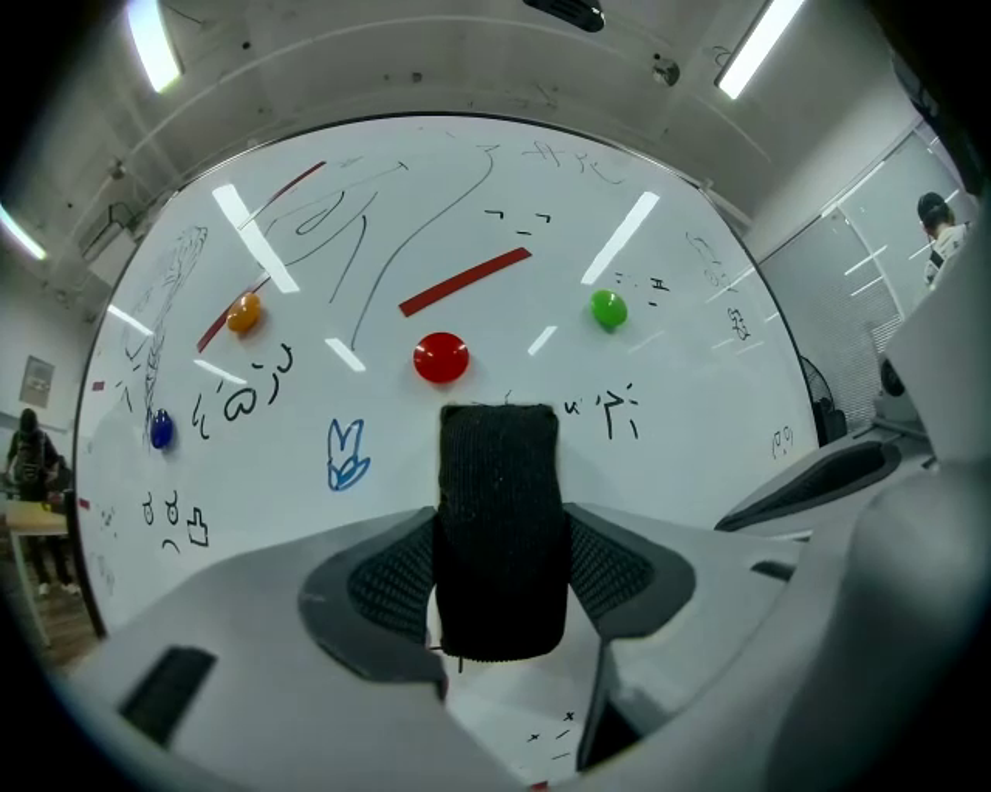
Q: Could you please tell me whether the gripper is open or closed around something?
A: Closed on a black object
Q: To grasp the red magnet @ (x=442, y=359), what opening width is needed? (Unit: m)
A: 0.029 metres
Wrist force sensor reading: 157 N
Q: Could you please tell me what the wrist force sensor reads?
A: 157 N
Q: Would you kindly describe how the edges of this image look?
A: Dark and curved, with fisheye distortion
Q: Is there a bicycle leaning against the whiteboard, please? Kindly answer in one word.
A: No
